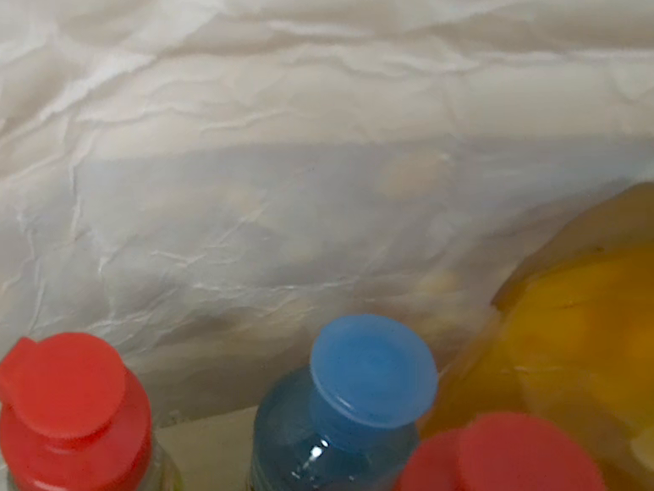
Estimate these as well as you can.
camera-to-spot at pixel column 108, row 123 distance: 112 mm
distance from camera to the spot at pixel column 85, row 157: 115 mm
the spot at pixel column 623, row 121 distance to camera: 138 mm
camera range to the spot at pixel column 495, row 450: 114 mm
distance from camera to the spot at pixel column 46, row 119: 104 mm
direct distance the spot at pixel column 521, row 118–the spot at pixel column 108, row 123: 82 mm
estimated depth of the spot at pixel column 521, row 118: 133 mm
